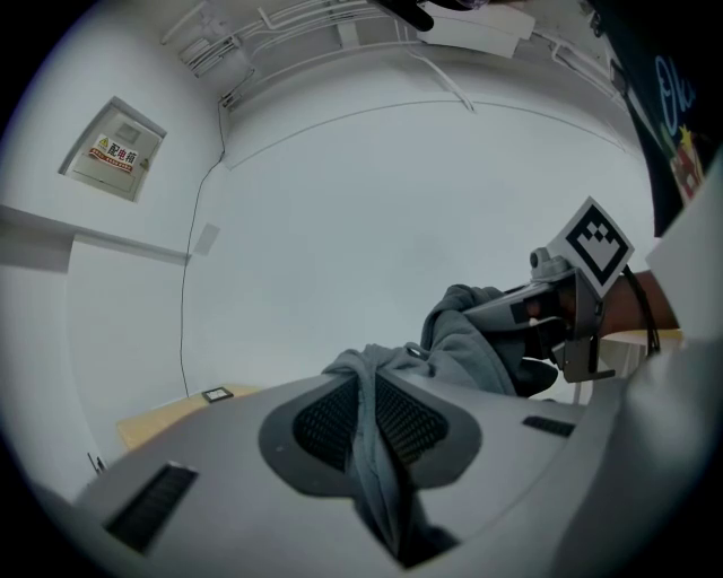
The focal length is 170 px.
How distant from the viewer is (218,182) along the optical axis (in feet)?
2.708

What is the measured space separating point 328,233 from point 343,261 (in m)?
0.148

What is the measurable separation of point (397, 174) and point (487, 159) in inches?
18.90

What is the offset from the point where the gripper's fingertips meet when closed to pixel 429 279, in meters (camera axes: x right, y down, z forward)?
(0.253, -0.081, 0.510)

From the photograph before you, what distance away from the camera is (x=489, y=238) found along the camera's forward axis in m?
0.589

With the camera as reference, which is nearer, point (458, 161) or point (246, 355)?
point (458, 161)

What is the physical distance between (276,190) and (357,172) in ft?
1.445

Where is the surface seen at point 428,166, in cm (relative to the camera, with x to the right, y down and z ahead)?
(30.7, -55.1, 65.1)

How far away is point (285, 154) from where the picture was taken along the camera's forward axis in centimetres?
79.2

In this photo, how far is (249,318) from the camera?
732 millimetres

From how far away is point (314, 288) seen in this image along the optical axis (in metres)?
0.694

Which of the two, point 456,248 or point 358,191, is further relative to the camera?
point 358,191

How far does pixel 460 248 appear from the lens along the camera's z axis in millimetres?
608

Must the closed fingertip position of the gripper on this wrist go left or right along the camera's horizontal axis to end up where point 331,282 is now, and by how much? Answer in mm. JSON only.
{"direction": "left", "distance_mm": 130}

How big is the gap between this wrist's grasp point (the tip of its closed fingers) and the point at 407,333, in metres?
0.548

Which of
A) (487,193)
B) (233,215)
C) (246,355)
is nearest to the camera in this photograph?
(487,193)

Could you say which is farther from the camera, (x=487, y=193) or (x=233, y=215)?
(x=233, y=215)

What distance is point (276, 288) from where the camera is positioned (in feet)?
2.373

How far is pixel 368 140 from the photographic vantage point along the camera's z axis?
71.0 cm

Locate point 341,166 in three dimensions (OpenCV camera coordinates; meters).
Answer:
(-0.096, -0.587, 0.722)

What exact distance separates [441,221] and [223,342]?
1216 millimetres

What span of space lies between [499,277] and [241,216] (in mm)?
1309

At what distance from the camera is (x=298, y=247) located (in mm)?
722

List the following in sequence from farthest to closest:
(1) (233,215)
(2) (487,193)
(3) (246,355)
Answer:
(1) (233,215) > (3) (246,355) > (2) (487,193)

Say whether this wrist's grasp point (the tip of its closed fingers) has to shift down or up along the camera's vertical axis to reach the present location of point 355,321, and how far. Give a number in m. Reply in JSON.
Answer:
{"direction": "down", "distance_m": 0.082}

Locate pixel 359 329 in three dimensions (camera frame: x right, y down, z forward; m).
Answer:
(-0.007, 0.166, 0.649)

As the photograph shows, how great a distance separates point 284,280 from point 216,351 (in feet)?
1.988
